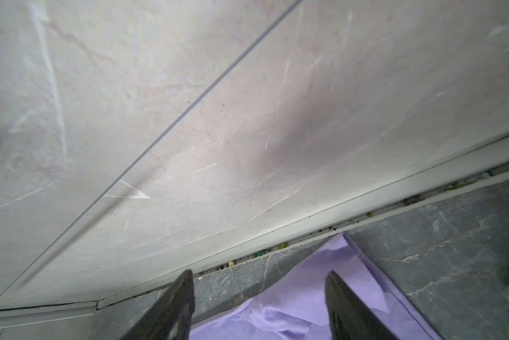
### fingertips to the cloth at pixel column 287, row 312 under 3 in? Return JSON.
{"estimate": false}

